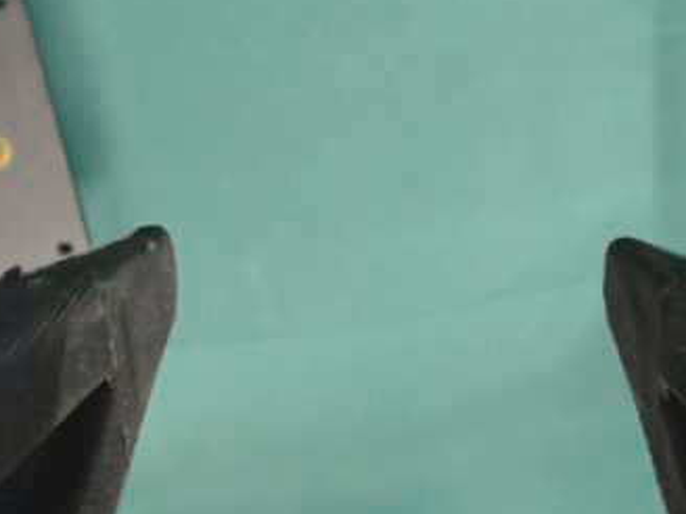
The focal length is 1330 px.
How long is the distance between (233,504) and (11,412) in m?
0.387

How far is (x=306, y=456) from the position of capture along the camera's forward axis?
495mm

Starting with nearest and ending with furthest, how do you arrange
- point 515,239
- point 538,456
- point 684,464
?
point 684,464 < point 515,239 < point 538,456

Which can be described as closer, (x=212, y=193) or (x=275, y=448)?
(x=212, y=193)

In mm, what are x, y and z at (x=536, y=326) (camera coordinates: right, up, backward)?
(69, -24, -475)

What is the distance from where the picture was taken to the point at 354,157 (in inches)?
17.17

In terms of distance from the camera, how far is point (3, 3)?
382 mm

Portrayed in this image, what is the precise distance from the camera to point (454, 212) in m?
0.449

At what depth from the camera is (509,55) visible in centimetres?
42.4

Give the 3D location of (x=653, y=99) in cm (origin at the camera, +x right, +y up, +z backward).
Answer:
(10.2, 5.2, -43.6)

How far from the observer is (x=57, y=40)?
0.407 m

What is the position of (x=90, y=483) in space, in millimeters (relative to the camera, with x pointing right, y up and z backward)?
(-27, -24, -145)

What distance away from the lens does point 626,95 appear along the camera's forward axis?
1.424ft

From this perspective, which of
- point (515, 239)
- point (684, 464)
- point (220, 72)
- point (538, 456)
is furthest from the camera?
point (538, 456)

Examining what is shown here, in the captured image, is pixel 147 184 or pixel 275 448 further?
pixel 275 448

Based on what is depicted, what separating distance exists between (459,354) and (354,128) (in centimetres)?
9.7

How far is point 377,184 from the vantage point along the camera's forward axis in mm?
442

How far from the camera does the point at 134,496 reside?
497 millimetres

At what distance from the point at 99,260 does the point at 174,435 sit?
0.339 metres

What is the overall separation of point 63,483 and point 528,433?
0.373 metres

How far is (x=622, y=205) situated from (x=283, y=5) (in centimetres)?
13.6

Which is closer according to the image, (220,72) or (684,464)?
(684,464)

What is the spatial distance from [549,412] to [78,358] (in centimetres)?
37.1
